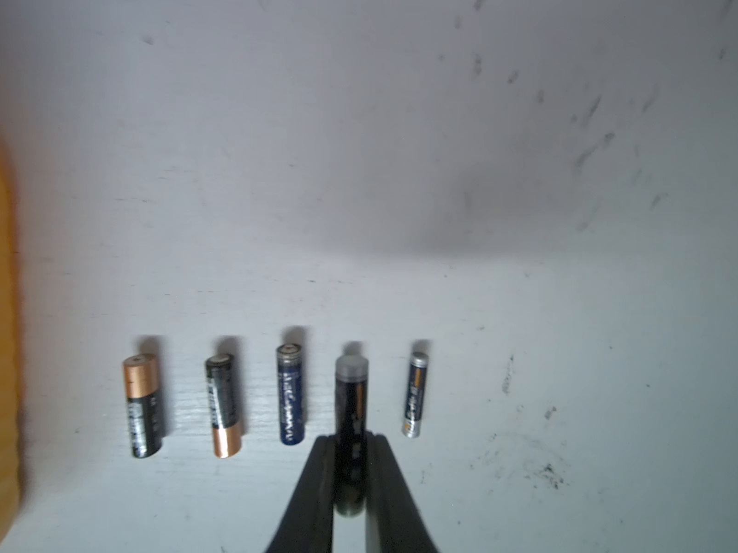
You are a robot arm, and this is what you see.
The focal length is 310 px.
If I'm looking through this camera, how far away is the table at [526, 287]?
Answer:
169 mm from the camera.
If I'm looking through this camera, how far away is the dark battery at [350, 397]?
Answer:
86 mm from the camera.
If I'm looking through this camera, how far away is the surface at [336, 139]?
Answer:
146 mm from the camera.
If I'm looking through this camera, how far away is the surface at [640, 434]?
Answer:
192 mm from the camera.
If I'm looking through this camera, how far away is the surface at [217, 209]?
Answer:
145 mm from the camera.
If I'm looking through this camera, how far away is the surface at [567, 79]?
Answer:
154 mm from the camera.
